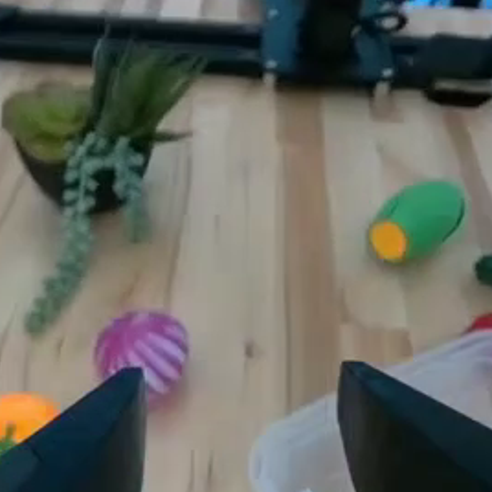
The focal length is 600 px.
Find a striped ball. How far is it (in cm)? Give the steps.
Location: (144, 342)
Edge pixels: (101, 330), (182, 369)
Size in the image = sqrt((182 - 101)**2 + (369 - 330)**2) = 90 px
Physical size ~ 5.1 cm
Depth = focal length * physical size / size in the image = 600 * 5.1 / 90 = 34.0 cm
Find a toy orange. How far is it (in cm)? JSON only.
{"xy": [8, 419], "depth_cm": 28.9}
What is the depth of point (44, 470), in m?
0.066
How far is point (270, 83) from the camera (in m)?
0.580
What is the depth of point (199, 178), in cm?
48.4
